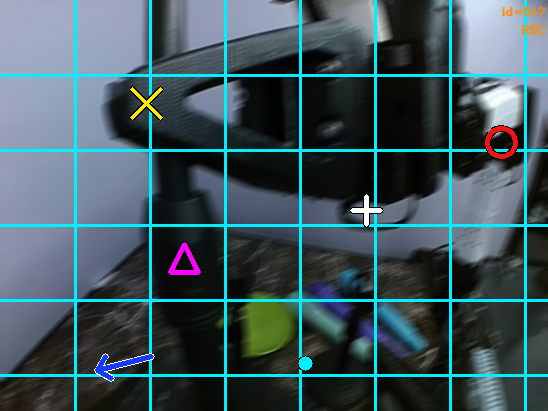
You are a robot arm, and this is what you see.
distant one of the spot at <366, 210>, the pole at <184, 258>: The spot at <366, 210>.
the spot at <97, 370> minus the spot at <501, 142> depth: 6.2 cm.
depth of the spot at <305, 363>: 44.1 cm.
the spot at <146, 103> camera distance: 6.5 cm.
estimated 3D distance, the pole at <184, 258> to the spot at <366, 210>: 71.2 cm.
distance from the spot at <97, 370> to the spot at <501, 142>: 73.7 cm.
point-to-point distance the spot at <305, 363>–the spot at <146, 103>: 48.3 cm.
